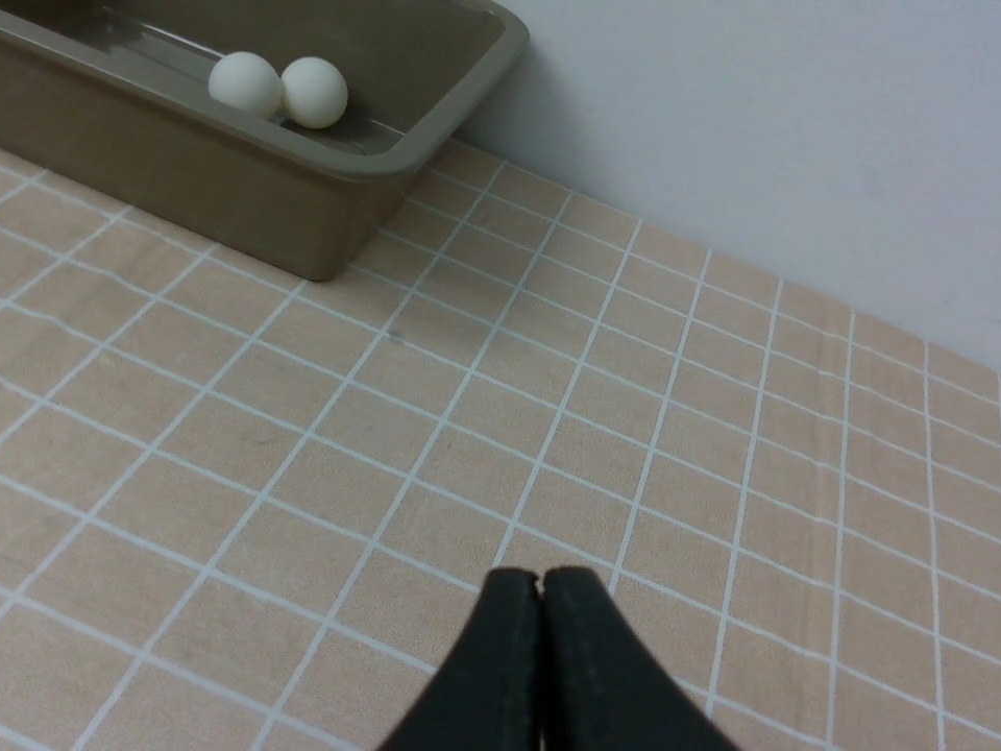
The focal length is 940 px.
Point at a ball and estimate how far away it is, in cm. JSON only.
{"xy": [315, 81], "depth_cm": 55.5}
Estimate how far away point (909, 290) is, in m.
0.591
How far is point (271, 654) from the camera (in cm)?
33.4
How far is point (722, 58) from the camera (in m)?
0.545
